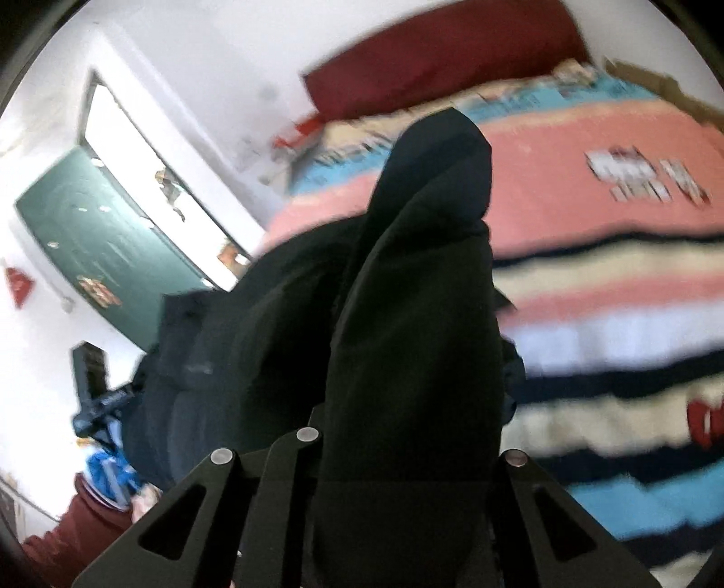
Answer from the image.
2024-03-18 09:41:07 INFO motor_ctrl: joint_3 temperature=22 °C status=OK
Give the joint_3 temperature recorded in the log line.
22 °C
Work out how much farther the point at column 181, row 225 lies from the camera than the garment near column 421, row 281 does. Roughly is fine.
1738 millimeters
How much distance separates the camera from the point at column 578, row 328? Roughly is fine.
192 millimeters
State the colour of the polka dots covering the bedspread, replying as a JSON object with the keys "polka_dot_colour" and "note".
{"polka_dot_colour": null, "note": "The bedspread has wide stripes, not polka dots."}
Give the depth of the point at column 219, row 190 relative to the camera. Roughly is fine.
1179 millimeters
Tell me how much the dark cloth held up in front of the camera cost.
Can't tell its price from the photo.
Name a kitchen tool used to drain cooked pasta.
A colander
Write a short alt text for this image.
A gripper's view of dark fabric held up in a bedroom.
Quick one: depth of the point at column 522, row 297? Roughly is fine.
246 millimeters
